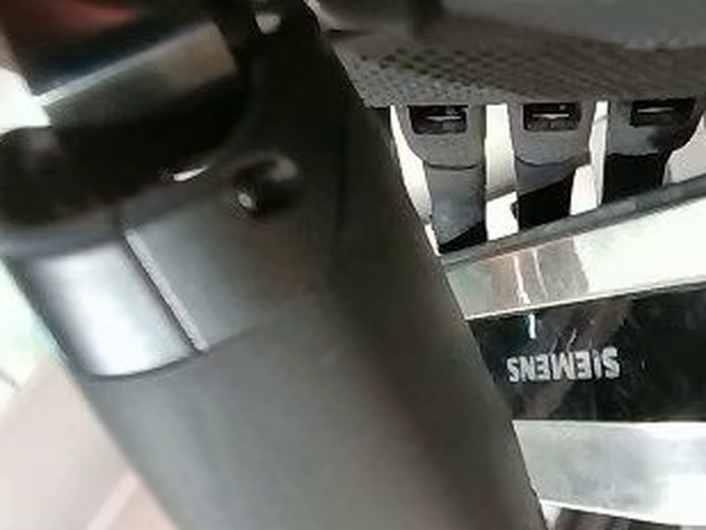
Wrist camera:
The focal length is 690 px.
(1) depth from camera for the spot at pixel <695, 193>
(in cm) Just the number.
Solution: 10.9
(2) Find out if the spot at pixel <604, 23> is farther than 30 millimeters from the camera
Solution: Yes.
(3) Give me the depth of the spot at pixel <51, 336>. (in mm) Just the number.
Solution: 70
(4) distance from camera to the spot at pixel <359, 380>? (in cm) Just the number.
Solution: 6.7
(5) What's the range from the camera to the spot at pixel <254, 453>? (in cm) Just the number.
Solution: 6.9
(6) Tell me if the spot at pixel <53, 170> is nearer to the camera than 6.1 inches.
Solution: Yes.
